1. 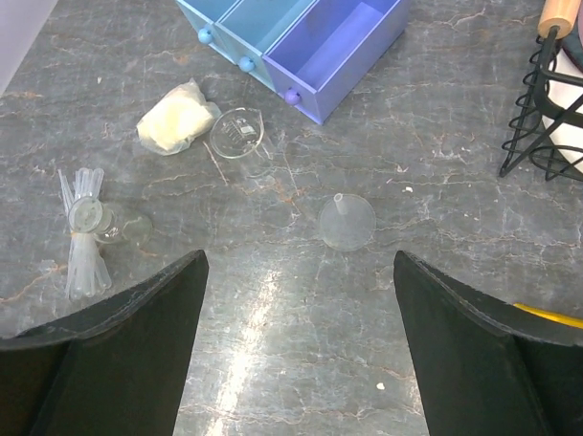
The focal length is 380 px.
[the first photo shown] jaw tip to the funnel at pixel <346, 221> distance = 26.7 cm
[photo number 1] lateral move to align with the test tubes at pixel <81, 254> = Left 24.9 cm
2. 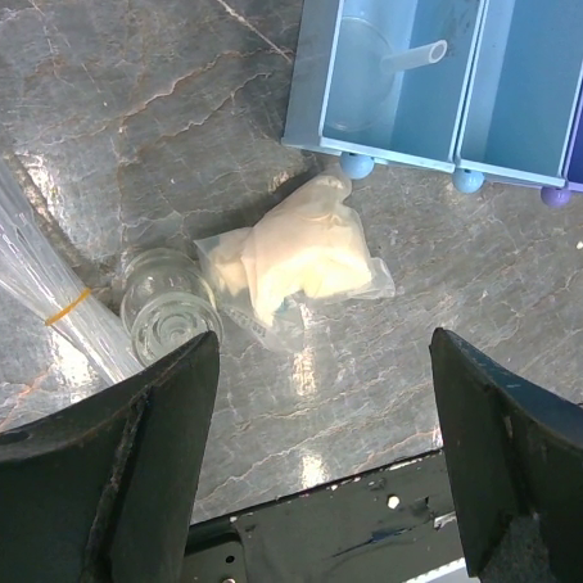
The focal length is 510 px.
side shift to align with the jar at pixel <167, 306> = Left 6.6 cm
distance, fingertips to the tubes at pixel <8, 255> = 17.3 cm
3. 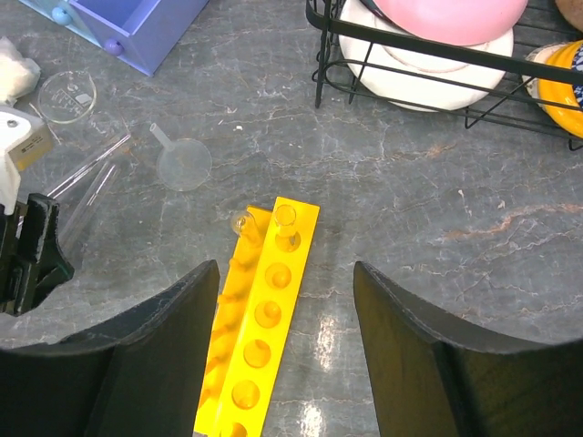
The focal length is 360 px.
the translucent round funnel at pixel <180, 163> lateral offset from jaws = Left 12.2 cm
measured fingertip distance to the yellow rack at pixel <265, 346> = 16.0 cm
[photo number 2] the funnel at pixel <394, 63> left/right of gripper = Right
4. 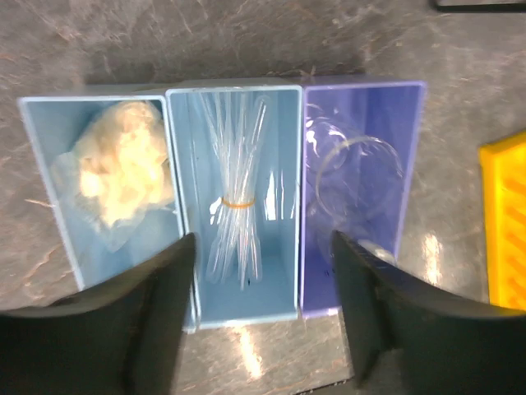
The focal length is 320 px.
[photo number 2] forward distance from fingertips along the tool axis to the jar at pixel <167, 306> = 4.4 cm
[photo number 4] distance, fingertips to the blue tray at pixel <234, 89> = 8.3 cm
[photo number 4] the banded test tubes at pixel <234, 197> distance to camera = 24.3 cm
